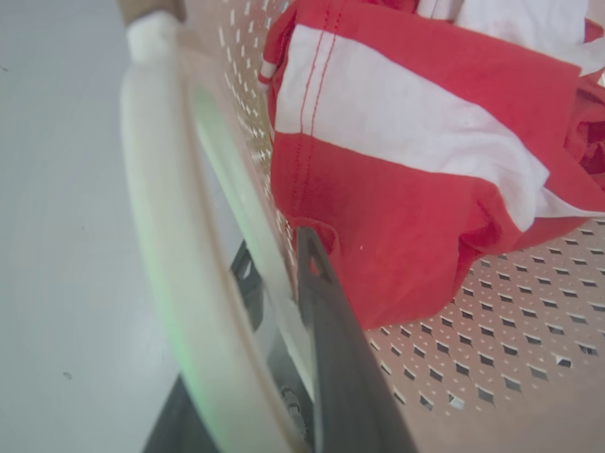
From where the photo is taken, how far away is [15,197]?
347 millimetres

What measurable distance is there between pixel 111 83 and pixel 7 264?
0.888 feet

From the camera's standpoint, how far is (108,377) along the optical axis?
0.43 m

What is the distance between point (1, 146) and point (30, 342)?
0.26 m

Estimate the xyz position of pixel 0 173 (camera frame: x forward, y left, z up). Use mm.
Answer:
(336, 357, 63)

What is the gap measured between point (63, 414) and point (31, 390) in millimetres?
58

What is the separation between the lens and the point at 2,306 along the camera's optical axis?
0.38 meters

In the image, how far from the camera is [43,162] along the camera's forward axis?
13.42 inches

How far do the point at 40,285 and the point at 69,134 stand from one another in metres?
0.20

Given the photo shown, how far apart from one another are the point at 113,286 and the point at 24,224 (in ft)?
0.43

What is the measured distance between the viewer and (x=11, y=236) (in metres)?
0.36

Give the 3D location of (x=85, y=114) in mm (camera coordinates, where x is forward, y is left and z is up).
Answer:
(331, 246, 128)

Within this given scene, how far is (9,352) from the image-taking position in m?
0.40

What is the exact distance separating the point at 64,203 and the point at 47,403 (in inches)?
12.23

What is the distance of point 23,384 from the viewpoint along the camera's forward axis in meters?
0.41

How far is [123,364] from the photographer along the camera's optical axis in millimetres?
425

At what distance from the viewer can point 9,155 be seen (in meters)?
0.33

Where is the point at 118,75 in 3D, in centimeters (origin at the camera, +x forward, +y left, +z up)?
(32.1, 20.3, 16.6)

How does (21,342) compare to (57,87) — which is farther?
(21,342)
